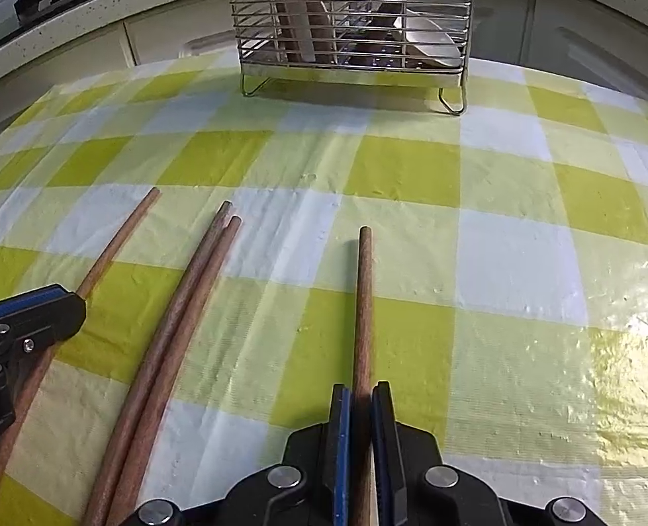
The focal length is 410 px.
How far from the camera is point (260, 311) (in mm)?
157

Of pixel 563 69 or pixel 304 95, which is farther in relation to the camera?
pixel 563 69

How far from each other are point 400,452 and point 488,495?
0.025 meters

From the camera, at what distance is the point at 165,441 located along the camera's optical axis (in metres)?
0.125

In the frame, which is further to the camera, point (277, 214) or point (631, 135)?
point (631, 135)

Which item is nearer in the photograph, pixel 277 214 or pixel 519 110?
pixel 277 214

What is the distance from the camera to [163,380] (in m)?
0.138

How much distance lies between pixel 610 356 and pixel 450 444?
0.248ft

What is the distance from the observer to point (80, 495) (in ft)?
0.366

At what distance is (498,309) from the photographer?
0.485ft

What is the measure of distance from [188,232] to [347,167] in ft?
0.293

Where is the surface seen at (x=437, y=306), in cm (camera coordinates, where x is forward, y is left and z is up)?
(15.2, -4.3, -1.6)

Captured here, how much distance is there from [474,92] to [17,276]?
12.91 inches

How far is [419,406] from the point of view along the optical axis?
0.126 meters

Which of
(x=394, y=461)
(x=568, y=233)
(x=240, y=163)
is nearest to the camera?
(x=394, y=461)

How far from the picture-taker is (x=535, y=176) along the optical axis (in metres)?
0.200

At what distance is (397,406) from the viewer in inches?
5.01

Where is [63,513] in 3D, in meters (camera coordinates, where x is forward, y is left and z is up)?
(0.107, 0.099, -0.088)

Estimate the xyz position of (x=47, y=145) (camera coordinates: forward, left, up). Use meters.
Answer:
(0.300, 0.253, 0.112)

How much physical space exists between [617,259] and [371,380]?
133mm

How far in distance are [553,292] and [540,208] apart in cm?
5.4

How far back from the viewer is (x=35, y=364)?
0.148 metres

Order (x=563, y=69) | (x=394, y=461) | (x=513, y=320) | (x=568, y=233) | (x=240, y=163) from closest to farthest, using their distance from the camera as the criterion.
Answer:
(x=394, y=461), (x=513, y=320), (x=568, y=233), (x=240, y=163), (x=563, y=69)
